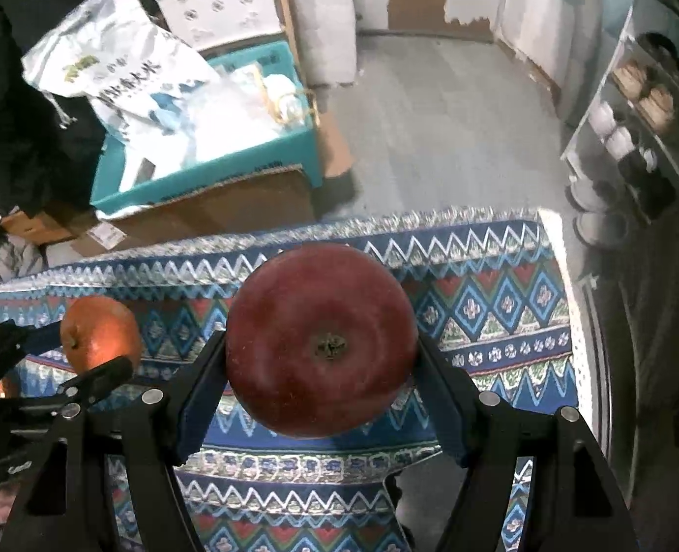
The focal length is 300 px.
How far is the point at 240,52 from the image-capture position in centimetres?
41.7

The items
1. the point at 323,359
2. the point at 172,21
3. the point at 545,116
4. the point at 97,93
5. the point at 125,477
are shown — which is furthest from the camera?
the point at 545,116

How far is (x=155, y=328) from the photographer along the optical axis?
0.821 ft

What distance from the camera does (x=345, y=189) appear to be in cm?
74.3

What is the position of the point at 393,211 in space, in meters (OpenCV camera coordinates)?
(0.130, -0.155, 0.713)

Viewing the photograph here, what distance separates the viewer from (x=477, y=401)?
0.076 m

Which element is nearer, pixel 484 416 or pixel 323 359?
pixel 484 416

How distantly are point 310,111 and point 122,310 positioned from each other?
32.0 centimetres

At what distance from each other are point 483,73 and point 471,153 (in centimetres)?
55.2

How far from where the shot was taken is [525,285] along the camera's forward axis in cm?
23.0

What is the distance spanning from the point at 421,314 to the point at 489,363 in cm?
7.3

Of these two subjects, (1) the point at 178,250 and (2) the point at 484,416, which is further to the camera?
(1) the point at 178,250

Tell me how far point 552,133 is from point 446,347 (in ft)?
3.530

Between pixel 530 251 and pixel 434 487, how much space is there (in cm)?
21.4

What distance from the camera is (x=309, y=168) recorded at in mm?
408

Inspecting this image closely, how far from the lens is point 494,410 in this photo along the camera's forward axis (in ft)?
0.236

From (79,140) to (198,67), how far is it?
0.283 metres

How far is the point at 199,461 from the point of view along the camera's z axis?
0.212m

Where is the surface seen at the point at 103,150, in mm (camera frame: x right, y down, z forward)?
(-390, -205, 359)

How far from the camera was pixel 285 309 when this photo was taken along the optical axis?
0.303 feet

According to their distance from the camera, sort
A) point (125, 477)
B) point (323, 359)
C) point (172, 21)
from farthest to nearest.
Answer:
point (172, 21) → point (125, 477) → point (323, 359)

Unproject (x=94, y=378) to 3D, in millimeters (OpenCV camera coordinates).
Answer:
(-133, 59, 119)

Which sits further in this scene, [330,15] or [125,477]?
[330,15]
